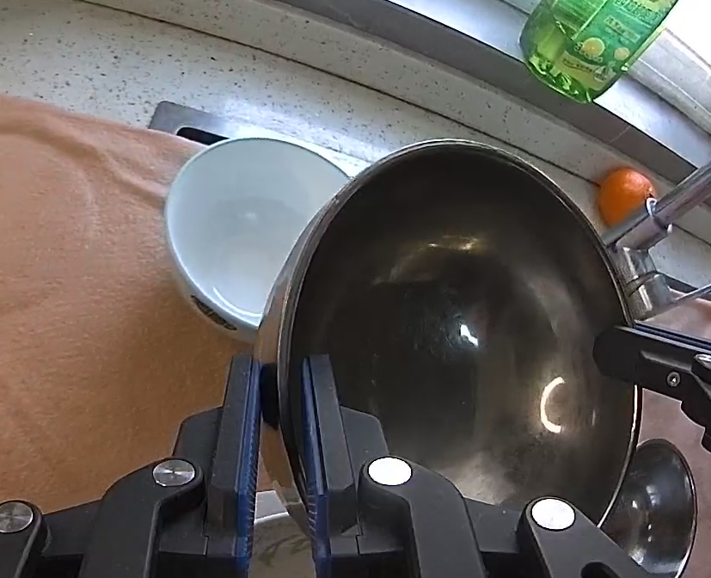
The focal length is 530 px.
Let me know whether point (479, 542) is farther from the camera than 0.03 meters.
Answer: yep
